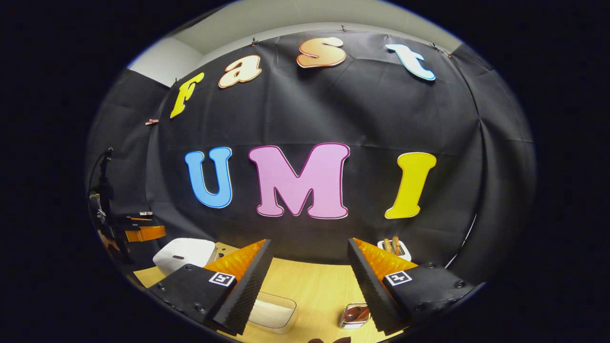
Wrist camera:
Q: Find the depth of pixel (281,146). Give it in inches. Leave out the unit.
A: 20.6
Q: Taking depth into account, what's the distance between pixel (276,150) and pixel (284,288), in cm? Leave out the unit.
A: 62.7
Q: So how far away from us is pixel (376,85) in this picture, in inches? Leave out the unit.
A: 16.6
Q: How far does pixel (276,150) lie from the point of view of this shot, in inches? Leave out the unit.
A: 20.6
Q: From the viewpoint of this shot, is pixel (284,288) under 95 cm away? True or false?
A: True
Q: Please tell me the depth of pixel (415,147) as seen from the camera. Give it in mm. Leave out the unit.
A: 435
